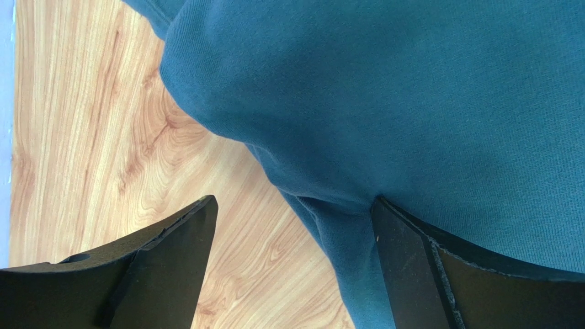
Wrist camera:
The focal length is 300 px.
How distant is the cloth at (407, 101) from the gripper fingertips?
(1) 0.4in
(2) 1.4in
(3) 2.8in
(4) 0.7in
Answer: (3) 2.8in
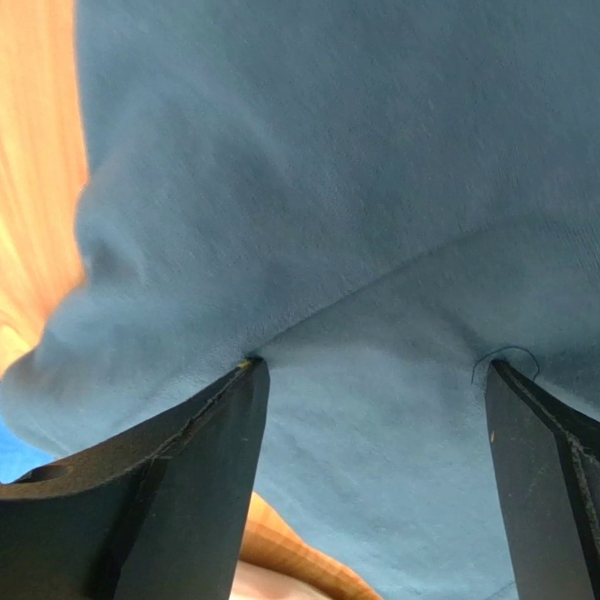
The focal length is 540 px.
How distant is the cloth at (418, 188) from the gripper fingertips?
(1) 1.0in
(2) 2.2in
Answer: (2) 2.2in
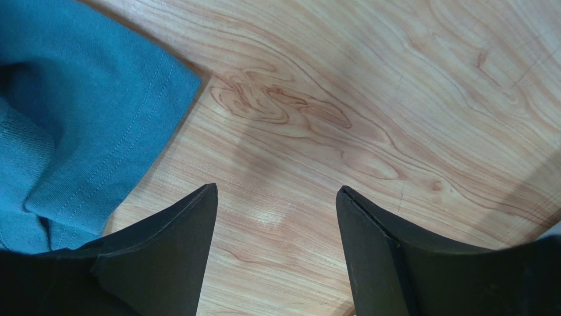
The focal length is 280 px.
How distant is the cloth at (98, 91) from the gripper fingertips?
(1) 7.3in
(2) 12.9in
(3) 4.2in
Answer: (3) 4.2in
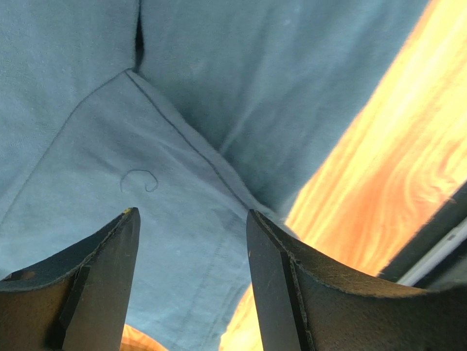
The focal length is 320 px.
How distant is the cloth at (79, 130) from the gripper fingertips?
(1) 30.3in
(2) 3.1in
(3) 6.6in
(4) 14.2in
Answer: (2) 3.1in
